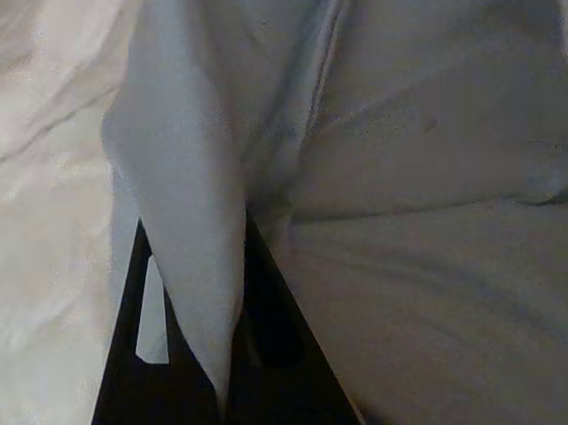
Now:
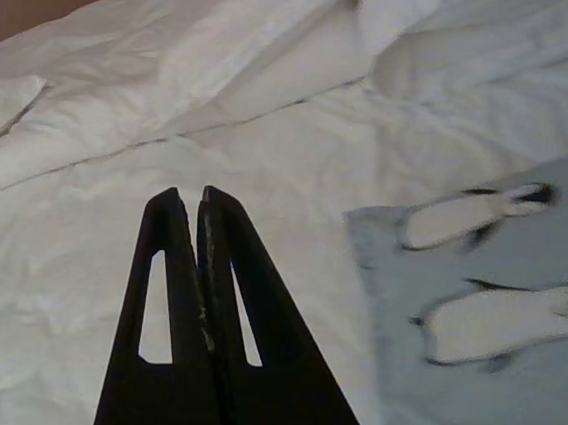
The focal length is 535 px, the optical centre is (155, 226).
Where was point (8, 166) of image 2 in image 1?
out of view
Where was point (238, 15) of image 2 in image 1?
out of view
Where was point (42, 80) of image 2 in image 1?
out of view
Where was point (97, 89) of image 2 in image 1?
out of view
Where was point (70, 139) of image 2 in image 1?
out of view
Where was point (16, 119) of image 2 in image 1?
out of view
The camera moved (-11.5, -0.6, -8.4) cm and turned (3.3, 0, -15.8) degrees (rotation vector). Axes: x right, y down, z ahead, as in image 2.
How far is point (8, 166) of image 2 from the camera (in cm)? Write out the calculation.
In image 1: out of view, so can't triangulate
Estimated depth ≈ 120.8 cm
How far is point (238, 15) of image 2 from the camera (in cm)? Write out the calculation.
In image 1: out of view, so can't triangulate
Estimated depth ≈ 79.0 cm
